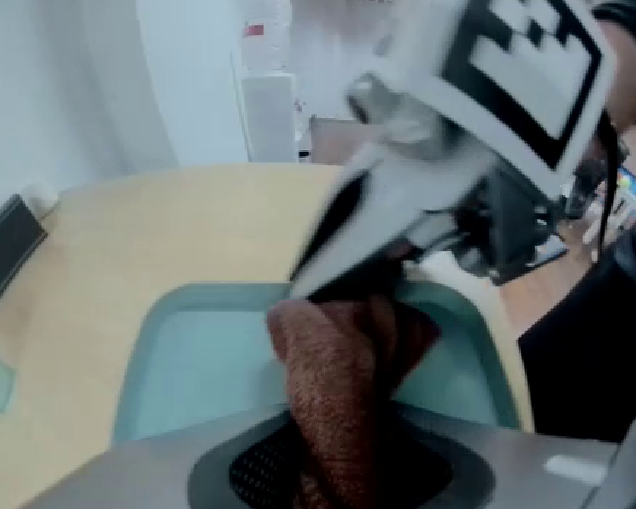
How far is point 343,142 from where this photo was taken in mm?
2704

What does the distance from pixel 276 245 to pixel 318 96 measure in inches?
162.74

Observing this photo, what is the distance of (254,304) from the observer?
0.498ft

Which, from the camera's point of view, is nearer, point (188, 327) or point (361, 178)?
point (361, 178)

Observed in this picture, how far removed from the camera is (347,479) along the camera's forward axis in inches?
2.44

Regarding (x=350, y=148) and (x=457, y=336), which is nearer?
(x=457, y=336)

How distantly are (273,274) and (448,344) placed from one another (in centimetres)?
14.1

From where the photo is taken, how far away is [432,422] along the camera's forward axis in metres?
0.07

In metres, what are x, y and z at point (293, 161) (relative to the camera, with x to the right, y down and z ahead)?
(-0.167, -0.638, 1.486)

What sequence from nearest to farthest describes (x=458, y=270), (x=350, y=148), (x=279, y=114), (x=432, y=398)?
(x=432, y=398) → (x=458, y=270) → (x=279, y=114) → (x=350, y=148)

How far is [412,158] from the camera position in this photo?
7.9 centimetres

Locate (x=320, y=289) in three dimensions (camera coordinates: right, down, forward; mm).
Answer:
(1, 19, 116)

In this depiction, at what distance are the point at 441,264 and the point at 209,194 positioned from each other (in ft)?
0.92

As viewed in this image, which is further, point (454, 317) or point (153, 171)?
point (153, 171)

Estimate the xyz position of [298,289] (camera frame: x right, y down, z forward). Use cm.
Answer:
(-1.2, 2.1, 12.9)

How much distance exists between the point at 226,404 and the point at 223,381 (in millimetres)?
15

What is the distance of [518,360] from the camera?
0.357 feet

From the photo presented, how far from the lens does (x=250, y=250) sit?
0.648ft

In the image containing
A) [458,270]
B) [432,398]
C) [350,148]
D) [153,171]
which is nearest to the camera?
[432,398]

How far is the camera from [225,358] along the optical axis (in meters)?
0.12

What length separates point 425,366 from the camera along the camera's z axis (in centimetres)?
11.5

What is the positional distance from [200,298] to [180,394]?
0.227 ft

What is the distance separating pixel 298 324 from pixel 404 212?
0.231 feet
